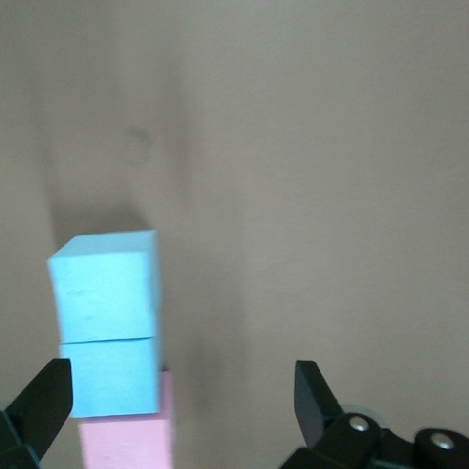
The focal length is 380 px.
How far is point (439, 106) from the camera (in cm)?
28.1
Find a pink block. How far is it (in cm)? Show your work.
Pixel: (136, 442)
Endpoints: (80, 420), (173, 420)
Apparent span = 173 − 80 = 93 px
True span ≈ 6.5 cm
Depth = focal length × true span ÷ apparent span = 380 × 6.5 ÷ 93 = 26.6 cm
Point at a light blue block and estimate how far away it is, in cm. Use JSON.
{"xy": [105, 276], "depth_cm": 23.5}
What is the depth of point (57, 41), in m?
0.257
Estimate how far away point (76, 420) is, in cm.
33.1
